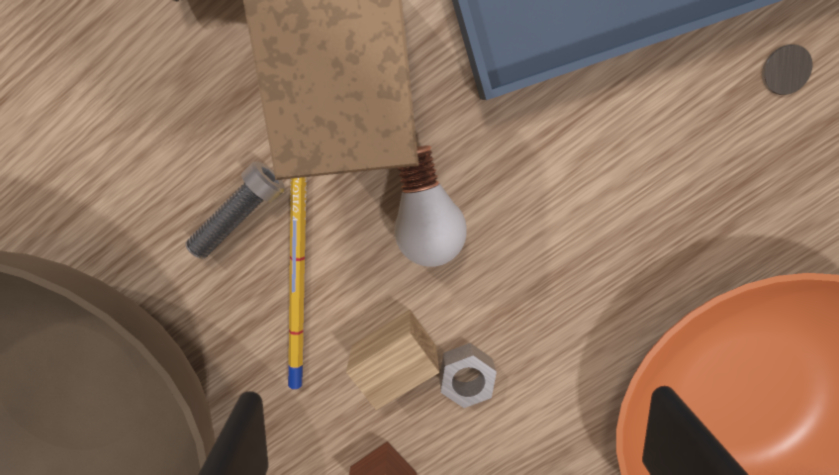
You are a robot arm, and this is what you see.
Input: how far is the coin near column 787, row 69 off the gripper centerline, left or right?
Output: 160 millimetres right
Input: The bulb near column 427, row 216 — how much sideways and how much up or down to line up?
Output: 0 millimetres left; 11 millimetres up
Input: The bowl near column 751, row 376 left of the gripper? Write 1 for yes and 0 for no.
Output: 0
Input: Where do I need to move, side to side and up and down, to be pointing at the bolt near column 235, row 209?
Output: 85 millimetres left; 11 millimetres up
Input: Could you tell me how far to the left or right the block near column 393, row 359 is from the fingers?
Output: 16 millimetres left
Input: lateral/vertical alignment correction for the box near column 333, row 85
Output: 28 millimetres left; 63 millimetres up
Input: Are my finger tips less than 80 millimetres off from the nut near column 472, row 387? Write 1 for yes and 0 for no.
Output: 0
